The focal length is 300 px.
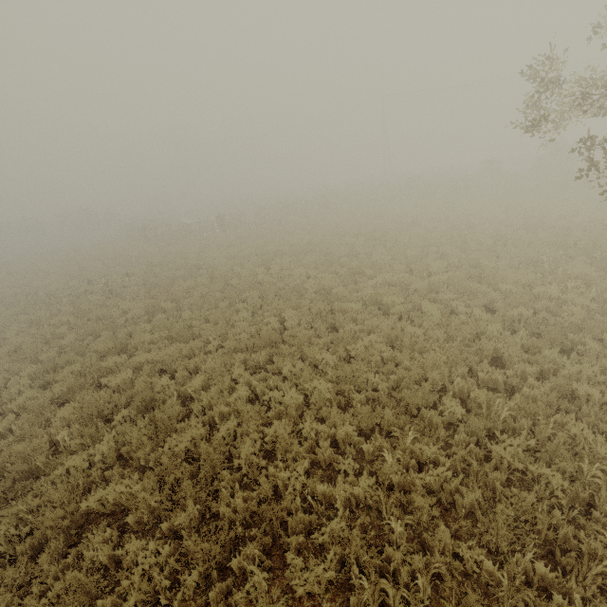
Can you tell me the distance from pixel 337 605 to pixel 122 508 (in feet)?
12.9

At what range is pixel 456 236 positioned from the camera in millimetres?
16031

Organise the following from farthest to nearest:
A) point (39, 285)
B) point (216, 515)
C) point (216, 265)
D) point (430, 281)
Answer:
1. point (39, 285)
2. point (216, 265)
3. point (430, 281)
4. point (216, 515)

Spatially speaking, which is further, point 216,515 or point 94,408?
point 94,408

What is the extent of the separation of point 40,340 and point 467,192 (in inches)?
1228

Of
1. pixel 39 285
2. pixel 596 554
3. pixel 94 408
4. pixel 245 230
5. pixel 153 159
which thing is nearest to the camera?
pixel 596 554

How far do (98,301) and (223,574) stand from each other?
541 inches

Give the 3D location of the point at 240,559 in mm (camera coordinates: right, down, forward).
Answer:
(-869, 3520, 4180)

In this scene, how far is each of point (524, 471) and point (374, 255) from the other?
10527mm

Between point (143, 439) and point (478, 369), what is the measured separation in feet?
23.9

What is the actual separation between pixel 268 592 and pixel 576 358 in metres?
7.58

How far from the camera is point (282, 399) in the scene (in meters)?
6.62

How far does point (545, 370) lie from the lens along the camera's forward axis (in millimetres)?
6629

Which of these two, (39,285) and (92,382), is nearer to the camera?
(92,382)

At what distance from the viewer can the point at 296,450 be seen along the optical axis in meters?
5.55

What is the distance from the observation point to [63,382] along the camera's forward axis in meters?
8.41

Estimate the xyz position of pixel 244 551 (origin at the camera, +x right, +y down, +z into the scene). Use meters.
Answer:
(-0.82, 3.42, 4.18)

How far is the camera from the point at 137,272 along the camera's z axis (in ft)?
59.0

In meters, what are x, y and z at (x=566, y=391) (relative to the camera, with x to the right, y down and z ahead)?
(5.16, 1.72, 5.95)

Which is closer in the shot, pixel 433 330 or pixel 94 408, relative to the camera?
pixel 94 408

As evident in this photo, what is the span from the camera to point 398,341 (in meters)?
7.89

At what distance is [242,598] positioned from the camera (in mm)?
3775

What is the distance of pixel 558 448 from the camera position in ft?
15.5
